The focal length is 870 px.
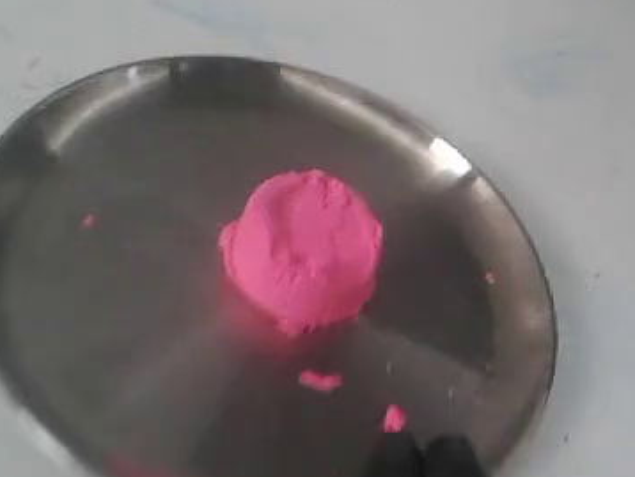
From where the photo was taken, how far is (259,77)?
48.2 cm

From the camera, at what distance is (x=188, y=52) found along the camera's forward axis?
49.7cm

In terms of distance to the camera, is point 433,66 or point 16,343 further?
point 433,66

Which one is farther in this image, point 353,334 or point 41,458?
point 353,334

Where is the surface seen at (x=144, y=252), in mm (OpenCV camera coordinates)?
(-75, 6, 393)

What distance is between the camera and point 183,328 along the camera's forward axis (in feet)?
1.219

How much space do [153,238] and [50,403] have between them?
9.4 cm

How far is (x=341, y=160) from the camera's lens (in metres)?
0.466

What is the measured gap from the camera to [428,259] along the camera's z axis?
435mm

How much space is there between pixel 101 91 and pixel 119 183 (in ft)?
0.181

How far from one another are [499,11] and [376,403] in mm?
373

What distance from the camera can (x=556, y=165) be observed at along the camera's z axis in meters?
0.521

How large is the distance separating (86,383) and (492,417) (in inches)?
6.67

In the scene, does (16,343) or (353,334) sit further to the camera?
(353,334)

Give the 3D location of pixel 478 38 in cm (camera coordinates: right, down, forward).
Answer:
(11.1, -13.9, 60.1)

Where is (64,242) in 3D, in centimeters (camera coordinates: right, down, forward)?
(-10.6, 0.2, 38.4)

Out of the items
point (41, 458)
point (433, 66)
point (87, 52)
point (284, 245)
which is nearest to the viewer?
point (41, 458)

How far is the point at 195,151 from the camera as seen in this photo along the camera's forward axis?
0.441m

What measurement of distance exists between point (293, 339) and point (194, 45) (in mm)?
203

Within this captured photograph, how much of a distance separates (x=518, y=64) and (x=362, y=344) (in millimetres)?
285

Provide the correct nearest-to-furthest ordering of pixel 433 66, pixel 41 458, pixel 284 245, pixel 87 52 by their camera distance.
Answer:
pixel 41 458 → pixel 284 245 → pixel 87 52 → pixel 433 66

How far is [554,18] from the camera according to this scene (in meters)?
0.656

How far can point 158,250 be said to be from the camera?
395mm
